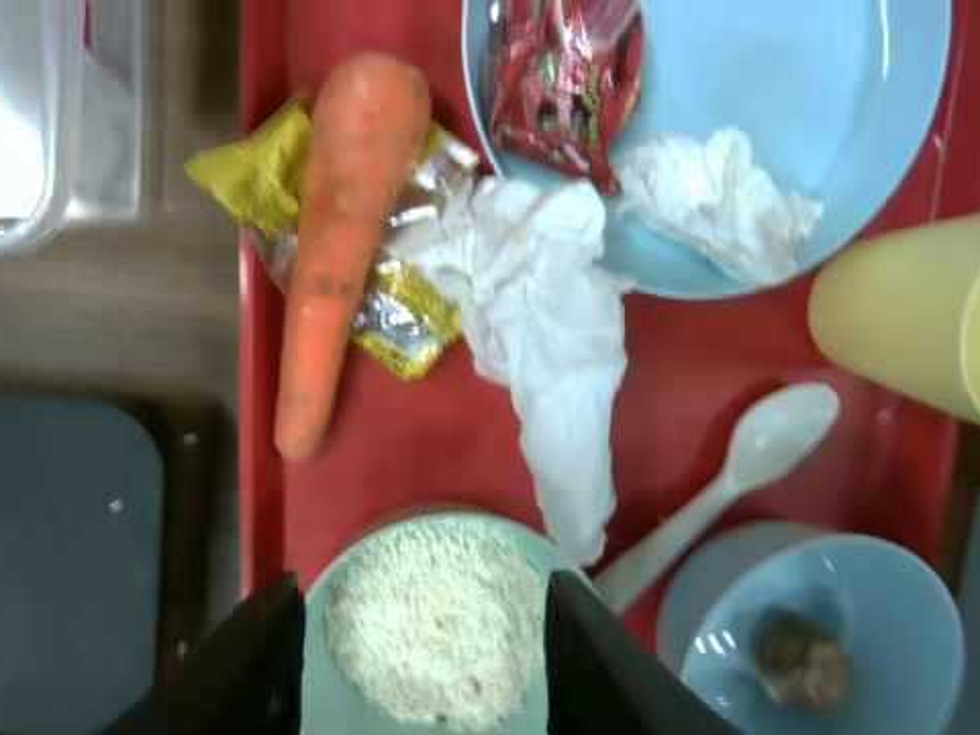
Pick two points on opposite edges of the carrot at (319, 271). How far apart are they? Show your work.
Physical size ≈ 12.9 cm
Edges: (275, 404), (391, 57)
Apparent size = sqrt((391 - 275)^2 + (404 - 57)^2) = 366 px
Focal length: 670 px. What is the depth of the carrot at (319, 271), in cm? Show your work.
Distance = focal length * physical size / apparent size = 670 * 12.9 / 366 = 23.6 cm
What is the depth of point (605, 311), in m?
0.21
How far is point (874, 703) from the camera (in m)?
0.28
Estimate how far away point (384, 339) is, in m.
0.26
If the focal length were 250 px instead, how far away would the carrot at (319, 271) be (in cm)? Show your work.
Distance = focal length * physical size / apparent size = 250 * 12.9 / 366 = 8.8 cm
